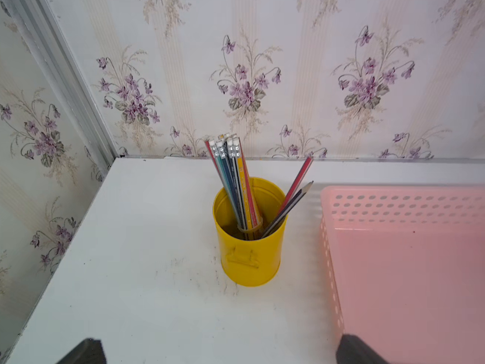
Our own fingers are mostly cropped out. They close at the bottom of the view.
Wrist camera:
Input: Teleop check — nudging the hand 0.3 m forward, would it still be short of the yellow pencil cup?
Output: No.
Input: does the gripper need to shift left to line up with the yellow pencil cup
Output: No.
